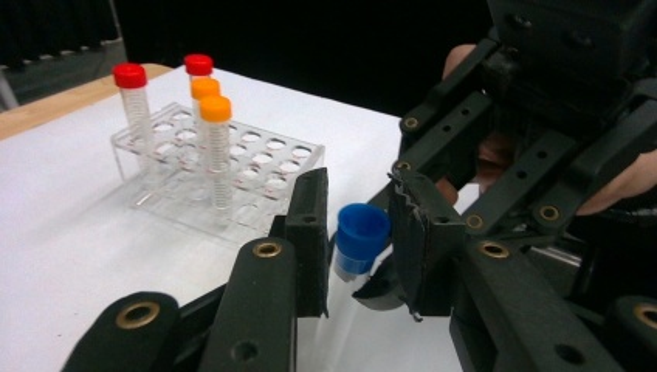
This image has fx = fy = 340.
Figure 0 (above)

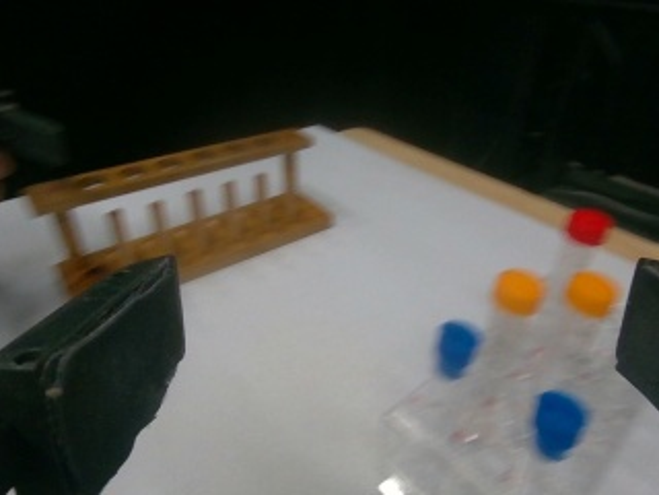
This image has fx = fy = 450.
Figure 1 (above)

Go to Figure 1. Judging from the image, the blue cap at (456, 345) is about twenty-two millimetres long.
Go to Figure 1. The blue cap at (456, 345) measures fourteen millimetres across.
